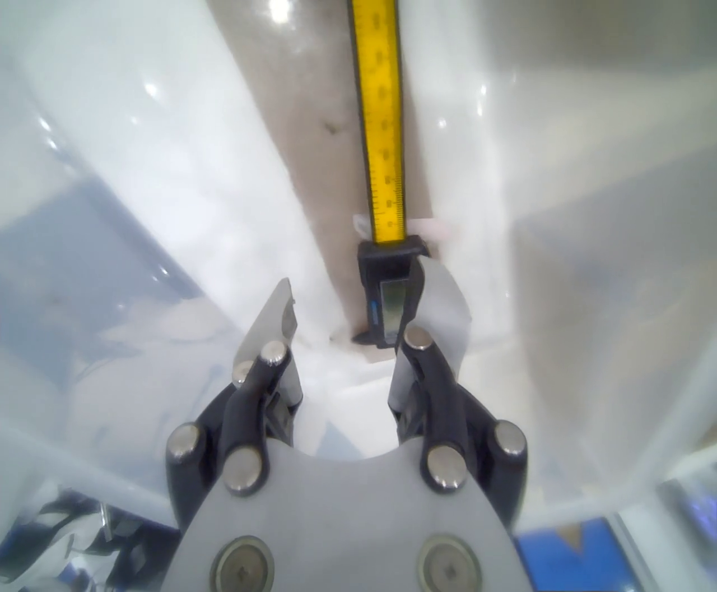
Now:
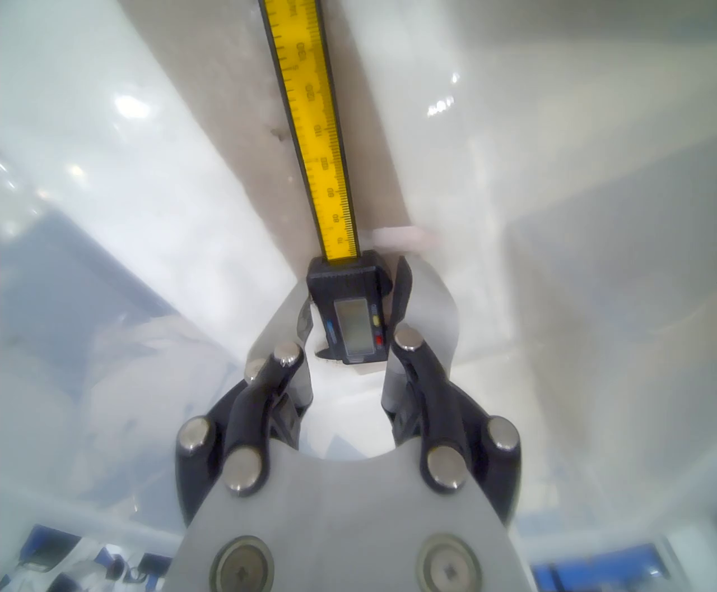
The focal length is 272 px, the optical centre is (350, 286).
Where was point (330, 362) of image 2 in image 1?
[343, 350]
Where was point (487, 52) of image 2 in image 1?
[509, 75]
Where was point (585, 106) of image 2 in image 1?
[582, 125]
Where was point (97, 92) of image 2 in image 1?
[168, 74]
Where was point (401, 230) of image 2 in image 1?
[425, 222]
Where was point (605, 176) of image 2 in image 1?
[595, 184]
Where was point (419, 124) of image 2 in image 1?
[450, 130]
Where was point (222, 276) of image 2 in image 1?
[255, 258]
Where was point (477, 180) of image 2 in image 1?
[493, 181]
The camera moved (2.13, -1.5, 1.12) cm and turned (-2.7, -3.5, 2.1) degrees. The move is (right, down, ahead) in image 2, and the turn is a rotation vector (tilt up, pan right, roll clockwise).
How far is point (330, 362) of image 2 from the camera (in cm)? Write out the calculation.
In image 1: (343, 350)
Lens distortion: small
With the camera's turn undone = (343, 350) rotated by (2.7, 3.5, -2.1) degrees = (362, 337)
Shift in x = 362 - 330 = 32 px
Pixels from centre = 362 - 350 = 12 px
Depth = (focal length * move right - pixels from centre * move ahead) / shift = (272 * 2.13 - 12 * 1.12) / 32 = (579.36 - 13.44) / 32 = 565.92 / 32 = 17.7 cm
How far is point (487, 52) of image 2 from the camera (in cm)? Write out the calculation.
In image 1: (509, 75)
Lens distortion: too large to triangulate
Depth by eye ~ 7.6 cm
